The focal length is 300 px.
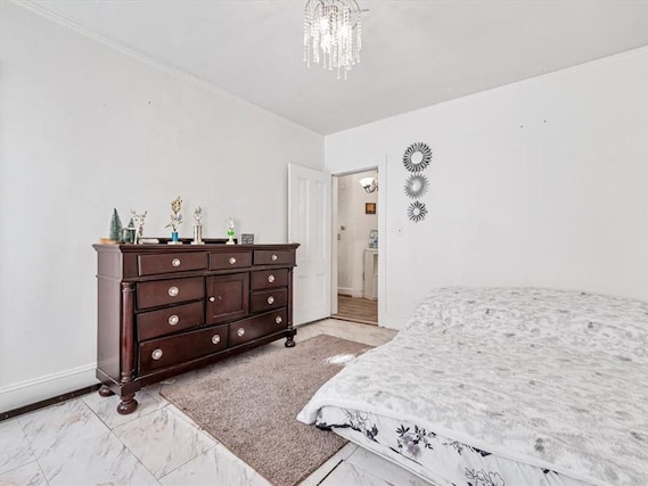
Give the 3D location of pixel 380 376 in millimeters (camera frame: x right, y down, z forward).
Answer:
(282, 655, 1482)

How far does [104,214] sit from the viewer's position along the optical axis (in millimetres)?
2232

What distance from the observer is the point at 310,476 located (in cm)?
134

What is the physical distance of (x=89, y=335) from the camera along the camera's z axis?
7.10ft

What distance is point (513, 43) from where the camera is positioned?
227cm

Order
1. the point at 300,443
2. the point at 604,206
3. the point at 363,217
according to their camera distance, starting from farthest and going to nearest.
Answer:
the point at 363,217
the point at 604,206
the point at 300,443

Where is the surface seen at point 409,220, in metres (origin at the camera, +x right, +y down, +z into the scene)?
(1.00, -0.27, 3.52)

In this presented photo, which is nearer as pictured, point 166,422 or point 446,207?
point 166,422

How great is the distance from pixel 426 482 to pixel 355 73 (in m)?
2.91

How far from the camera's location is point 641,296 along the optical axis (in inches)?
90.1

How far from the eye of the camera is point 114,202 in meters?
2.28

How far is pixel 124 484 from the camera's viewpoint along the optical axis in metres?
1.29

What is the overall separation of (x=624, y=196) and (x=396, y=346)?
7.31 feet

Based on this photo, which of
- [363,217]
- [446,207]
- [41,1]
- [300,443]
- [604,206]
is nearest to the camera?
[300,443]

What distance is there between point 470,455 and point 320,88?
3.01 metres

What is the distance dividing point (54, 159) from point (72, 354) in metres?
1.31

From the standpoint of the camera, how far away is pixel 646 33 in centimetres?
215

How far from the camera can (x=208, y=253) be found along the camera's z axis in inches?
90.2

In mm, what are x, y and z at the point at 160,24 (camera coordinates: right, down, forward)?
(-1120, -1496, 2083)

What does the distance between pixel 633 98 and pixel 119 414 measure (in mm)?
4286

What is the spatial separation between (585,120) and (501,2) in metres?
1.36

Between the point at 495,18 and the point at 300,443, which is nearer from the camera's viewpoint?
the point at 300,443

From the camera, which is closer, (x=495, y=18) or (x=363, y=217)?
(x=495, y=18)
